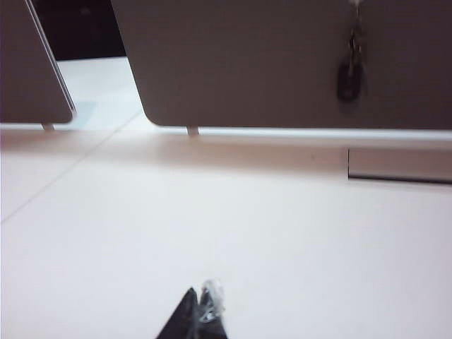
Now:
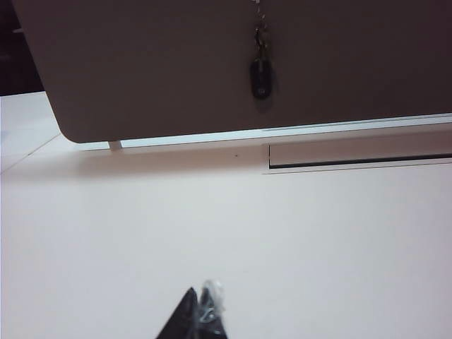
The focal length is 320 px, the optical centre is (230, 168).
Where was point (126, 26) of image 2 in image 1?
[215, 19]
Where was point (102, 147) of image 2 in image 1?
[181, 132]
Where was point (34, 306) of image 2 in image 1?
[132, 296]
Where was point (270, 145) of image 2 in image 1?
[349, 150]
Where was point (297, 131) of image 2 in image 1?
[381, 134]
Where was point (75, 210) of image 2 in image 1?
[160, 200]
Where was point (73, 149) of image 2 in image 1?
[154, 131]
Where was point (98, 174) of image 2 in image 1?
[178, 162]
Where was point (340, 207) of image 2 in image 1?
[425, 239]
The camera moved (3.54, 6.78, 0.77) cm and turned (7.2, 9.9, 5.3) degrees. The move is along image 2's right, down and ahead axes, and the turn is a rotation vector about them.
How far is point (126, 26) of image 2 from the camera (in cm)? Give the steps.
In image 1: (215, 19)
Lens distortion: small
With the camera's turn undone = (215, 19) rotated by (-7.2, -9.9, -5.3) degrees = (149, 67)
Parallax in y = 67 − 26 = 41 px
Pixels from centre = 67 − 168 = -101 px
Depth = (focal length × move down − pixels from centre × move ahead) / parallax = (320 × 6.78 − (-101) × 0.77) / 41 = (2169.6 − (-77.77)) / 41 = 2247.37 / 41 = 54.8 cm
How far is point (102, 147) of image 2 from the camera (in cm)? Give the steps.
In image 1: (181, 132)
Lens distortion: small
With the camera's turn undone = (181, 132) rotated by (-7.2, -9.9, -5.3) degrees = (121, 179)
Parallax in y = 179 − 147 = 32 px
Pixels from centre = 179 − 168 = 11 px
Depth = (focal length × move down − pixels from centre × move ahead) / parallax = (320 × 6.78 − 11 × 0.77) / 32 = (2169.6 − 8.47) / 32 = 2161.13 / 32 = 67.5 cm
